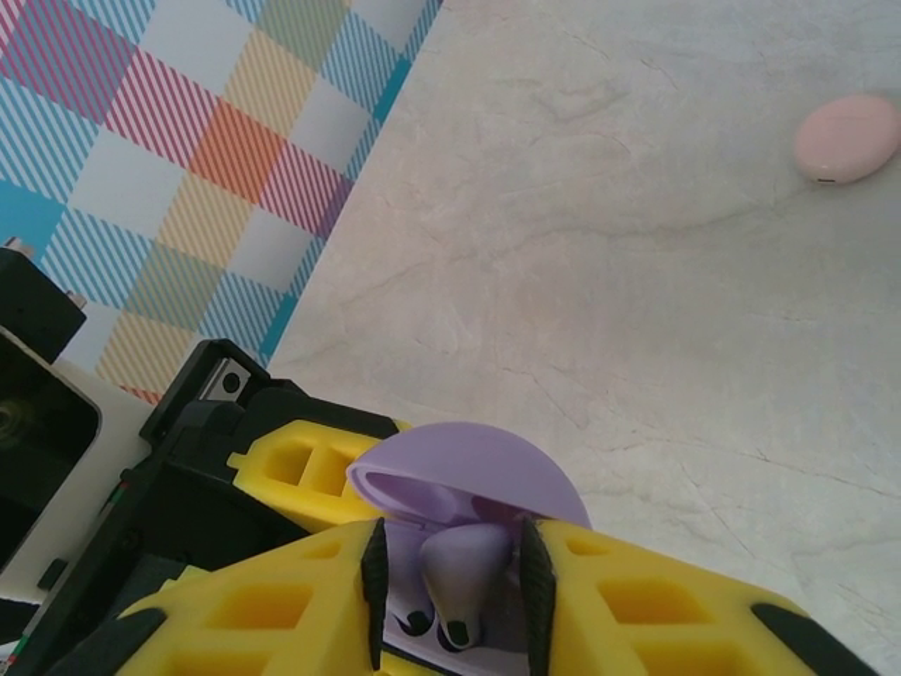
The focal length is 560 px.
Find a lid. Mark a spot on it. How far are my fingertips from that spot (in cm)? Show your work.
Where the fingertips would meet: pixel (452, 548), depth ≈ 9.3 cm
Lid: pixel (442, 472), depth ≈ 9.5 cm
Forward = object depth − fingertip depth = 9.5 − 9.3 = 0.2 cm
Right of the fingertips ≈ -0.2 cm
Down from the fingertips ≈ -1.2 cm
Straight-line distance = √(forward² + right² + down²) = √(0.2² + (-0.2)² + (-1.2)²) = 1.2 cm
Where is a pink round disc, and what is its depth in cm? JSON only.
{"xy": [849, 137], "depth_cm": 29.9}
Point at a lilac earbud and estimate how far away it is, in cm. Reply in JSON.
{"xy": [465, 559], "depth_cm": 9.5}
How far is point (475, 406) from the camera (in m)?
0.444
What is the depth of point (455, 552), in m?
0.095
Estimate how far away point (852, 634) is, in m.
0.253
